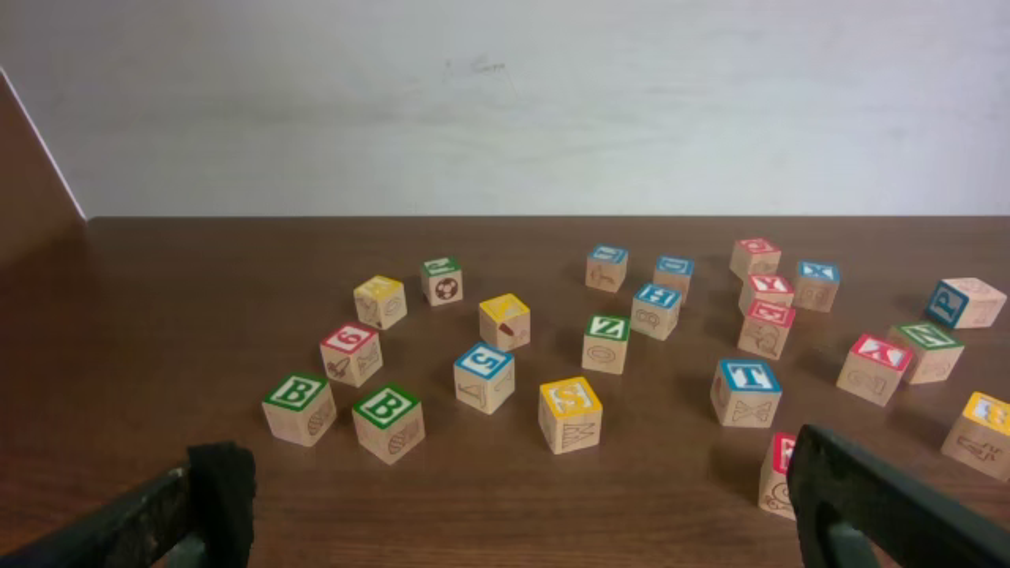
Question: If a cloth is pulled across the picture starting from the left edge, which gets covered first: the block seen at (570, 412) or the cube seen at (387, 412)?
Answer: the cube

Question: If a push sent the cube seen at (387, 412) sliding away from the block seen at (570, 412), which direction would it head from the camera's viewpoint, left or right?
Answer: left

